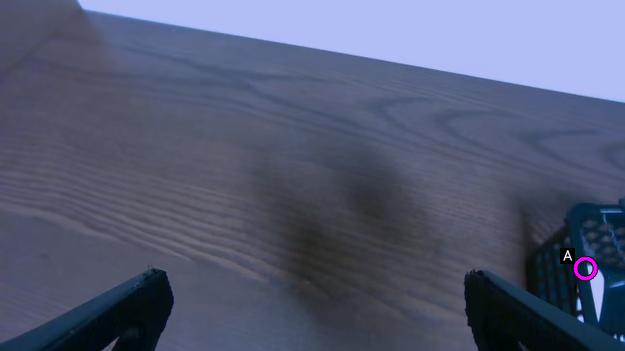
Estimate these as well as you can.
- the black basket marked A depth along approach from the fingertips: 111 millimetres
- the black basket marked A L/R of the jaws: Right
